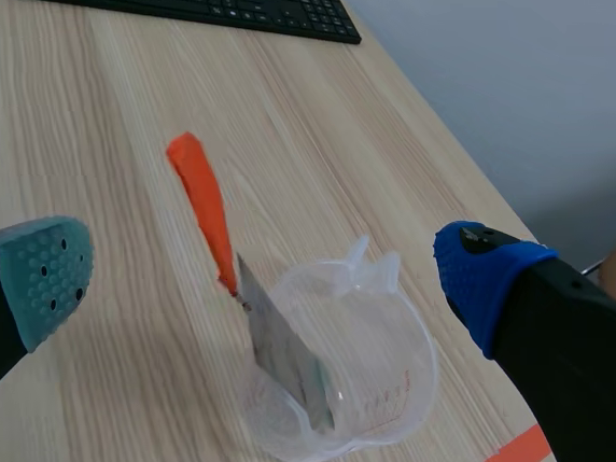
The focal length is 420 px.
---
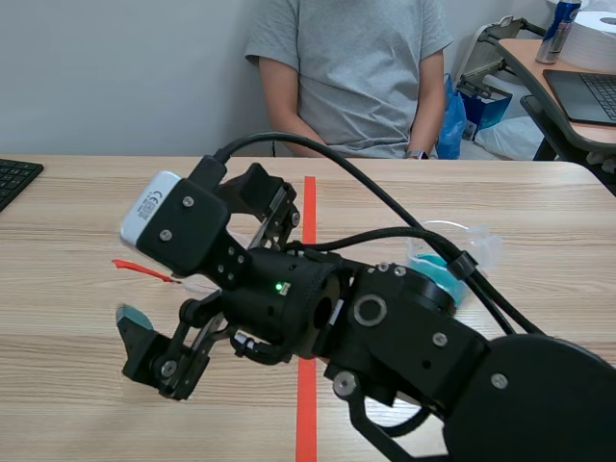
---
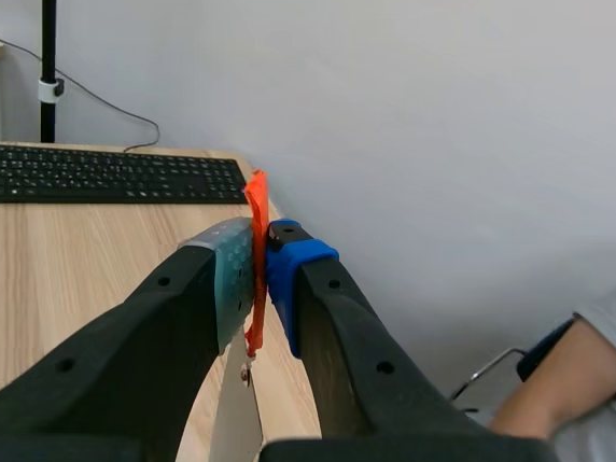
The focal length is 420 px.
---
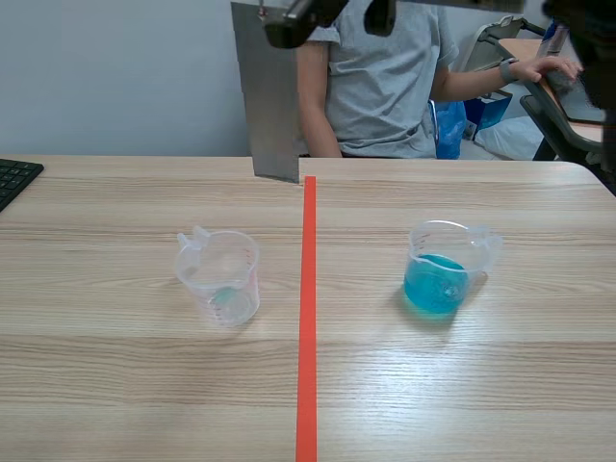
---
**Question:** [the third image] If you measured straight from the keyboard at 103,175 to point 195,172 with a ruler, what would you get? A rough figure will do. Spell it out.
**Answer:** fifteen centimetres

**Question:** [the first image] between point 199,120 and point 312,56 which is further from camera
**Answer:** point 312,56

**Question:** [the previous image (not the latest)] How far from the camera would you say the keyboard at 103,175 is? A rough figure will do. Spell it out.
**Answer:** sixty-four centimetres

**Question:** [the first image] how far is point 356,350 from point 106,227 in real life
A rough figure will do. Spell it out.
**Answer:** nineteen centimetres

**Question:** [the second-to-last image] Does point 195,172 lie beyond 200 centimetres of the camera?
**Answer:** no

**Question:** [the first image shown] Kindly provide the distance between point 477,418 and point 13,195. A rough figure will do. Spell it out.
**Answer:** thirty-six centimetres

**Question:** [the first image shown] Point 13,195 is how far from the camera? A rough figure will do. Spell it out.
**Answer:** twenty-seven centimetres

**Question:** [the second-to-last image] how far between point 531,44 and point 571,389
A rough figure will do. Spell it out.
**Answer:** fifty-four centimetres

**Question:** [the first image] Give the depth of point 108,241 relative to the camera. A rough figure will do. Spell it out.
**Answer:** twenty-eight centimetres

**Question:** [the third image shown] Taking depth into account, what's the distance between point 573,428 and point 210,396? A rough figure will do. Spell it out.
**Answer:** fifty-eight centimetres

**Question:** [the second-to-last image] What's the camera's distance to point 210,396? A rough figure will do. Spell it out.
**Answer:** forty-seven centimetres

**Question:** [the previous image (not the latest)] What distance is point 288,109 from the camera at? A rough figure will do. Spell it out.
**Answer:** seventy-nine centimetres

